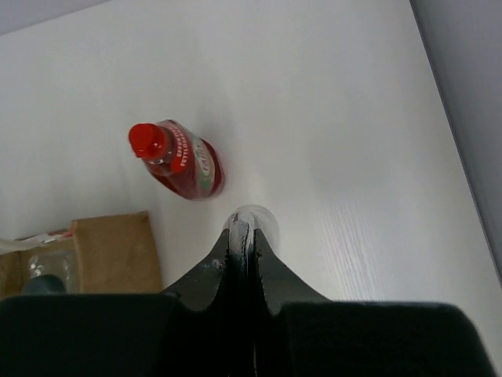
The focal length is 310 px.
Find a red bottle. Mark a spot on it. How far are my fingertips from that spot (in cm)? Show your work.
Where the fingertips would meet: pixel (243, 233), depth: about 14.9 cm
Red bottle: pixel (182, 160), depth: about 28.2 cm
Forward = object depth - fingertip depth = 28.2 - 14.9 = 13.3 cm
Right of the fingertips: about -5.9 cm
Down from the fingertips: about -4.8 cm
Distance = sqrt(forward^2 + right^2 + down^2) = sqrt(13.3^2 + (-5.9)^2 + (-4.8)^2) = 15.3 cm
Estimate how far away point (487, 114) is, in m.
0.382
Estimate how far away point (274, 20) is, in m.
0.448
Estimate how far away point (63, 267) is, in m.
0.280
